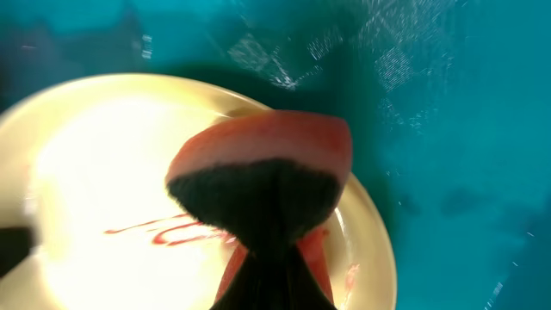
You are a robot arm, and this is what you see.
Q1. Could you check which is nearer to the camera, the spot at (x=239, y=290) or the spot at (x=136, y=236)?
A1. spot at (x=239, y=290)

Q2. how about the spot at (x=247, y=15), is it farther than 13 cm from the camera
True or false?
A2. false

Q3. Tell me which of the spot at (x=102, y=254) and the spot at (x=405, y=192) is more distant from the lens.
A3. spot at (x=102, y=254)

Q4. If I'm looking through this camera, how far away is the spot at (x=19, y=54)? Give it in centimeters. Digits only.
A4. 12.2

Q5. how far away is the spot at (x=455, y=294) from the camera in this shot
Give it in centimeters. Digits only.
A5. 12.9

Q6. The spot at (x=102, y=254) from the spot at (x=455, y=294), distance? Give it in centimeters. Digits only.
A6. 17.5

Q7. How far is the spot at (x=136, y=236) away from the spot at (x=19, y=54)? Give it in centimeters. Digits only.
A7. 9.7

